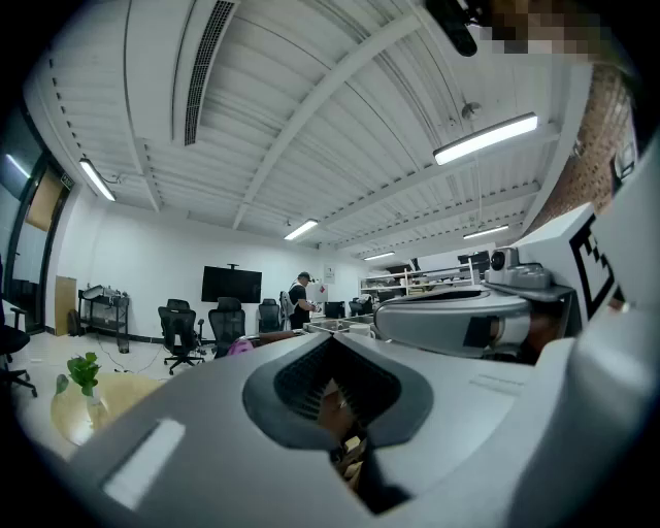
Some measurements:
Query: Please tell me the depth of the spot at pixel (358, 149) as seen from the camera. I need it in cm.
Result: 193.4 centimeters
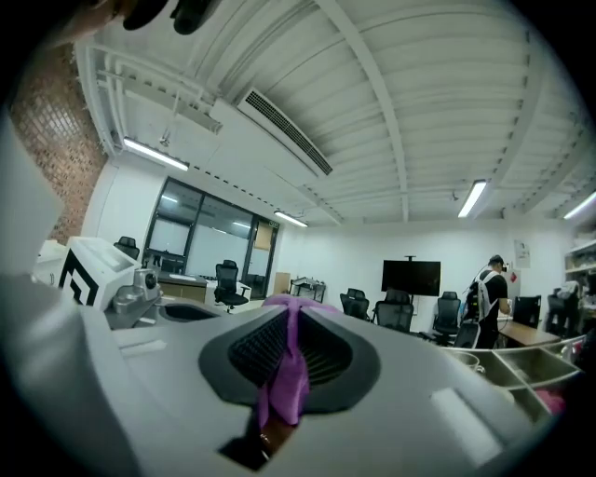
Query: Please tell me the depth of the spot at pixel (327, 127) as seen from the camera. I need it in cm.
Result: 177.3 centimeters
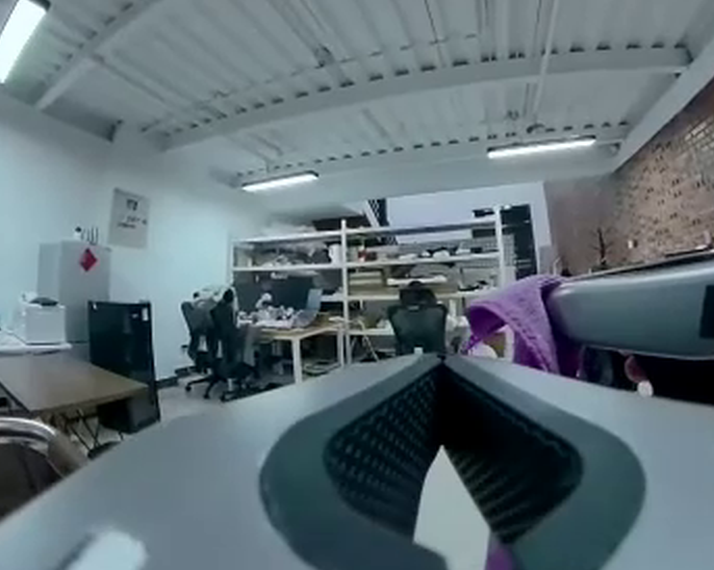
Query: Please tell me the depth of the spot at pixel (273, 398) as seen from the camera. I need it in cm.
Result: 9.6 centimeters
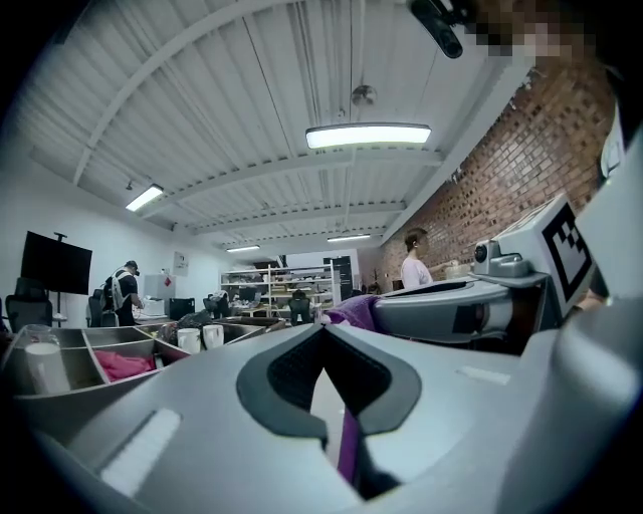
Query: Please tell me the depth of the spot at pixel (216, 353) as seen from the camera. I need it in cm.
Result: 5.9 centimeters
